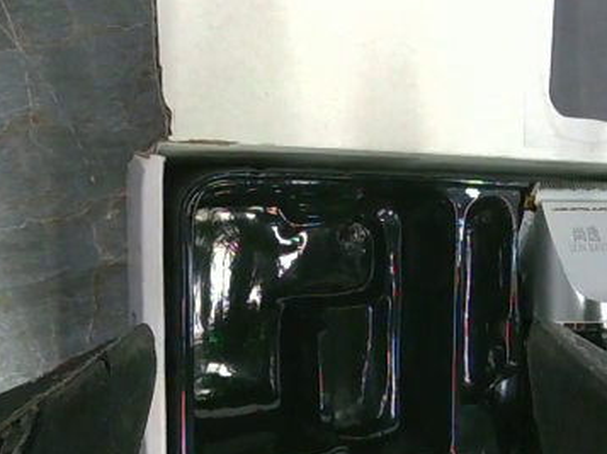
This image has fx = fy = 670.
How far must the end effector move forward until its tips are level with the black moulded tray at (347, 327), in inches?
It's 2 in.
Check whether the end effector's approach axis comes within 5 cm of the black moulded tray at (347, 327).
no
